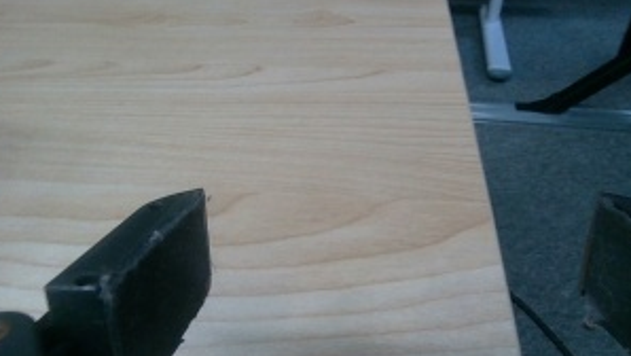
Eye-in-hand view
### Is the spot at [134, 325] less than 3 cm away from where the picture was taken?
No.

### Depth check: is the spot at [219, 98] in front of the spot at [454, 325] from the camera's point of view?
No.

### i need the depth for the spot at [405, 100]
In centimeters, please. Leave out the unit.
22.7

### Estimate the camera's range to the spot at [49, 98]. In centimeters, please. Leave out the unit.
24.0

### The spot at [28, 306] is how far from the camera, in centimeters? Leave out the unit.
14.8

